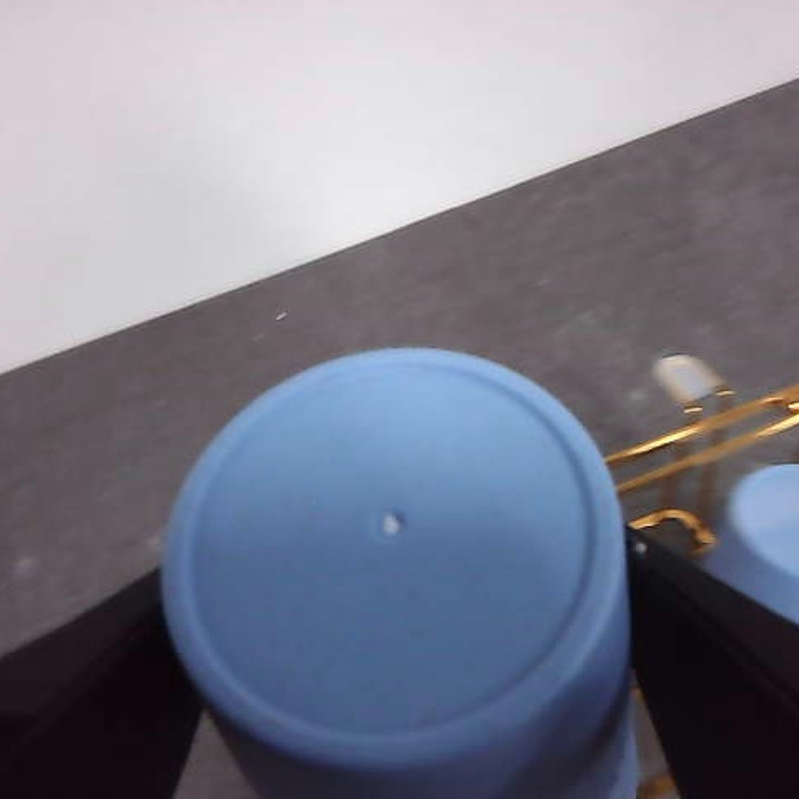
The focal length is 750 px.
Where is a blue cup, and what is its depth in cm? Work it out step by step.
Position in the image: (397, 591)
Endpoints: (163, 574), (625, 574)
Apparent span = 625 - 163 = 462 px
Physical span: about 5.7 cm
Depth = focal length * physical span / apparent span = 750 * 5.7 / 462 = 9.3 cm
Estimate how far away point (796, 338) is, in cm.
55.3
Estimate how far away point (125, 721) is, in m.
0.092
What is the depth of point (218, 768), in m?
0.393
